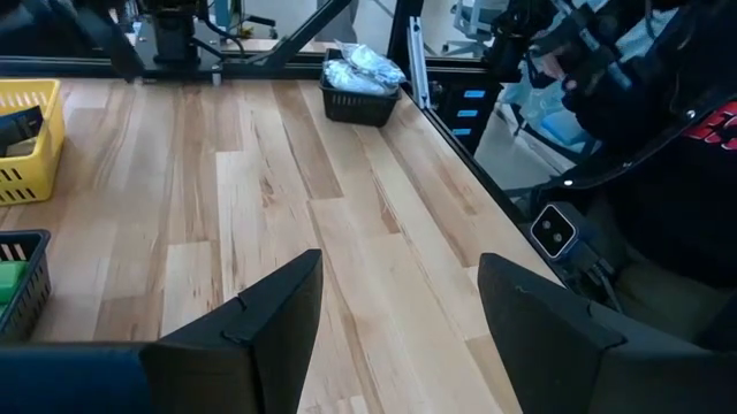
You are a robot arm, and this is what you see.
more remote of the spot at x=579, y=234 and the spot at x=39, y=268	The spot at x=579, y=234
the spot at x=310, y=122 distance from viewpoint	53 cm
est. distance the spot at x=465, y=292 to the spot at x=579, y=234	12 cm
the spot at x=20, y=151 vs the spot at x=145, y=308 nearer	The spot at x=145, y=308
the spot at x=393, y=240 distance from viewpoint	38 cm
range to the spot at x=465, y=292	34 cm
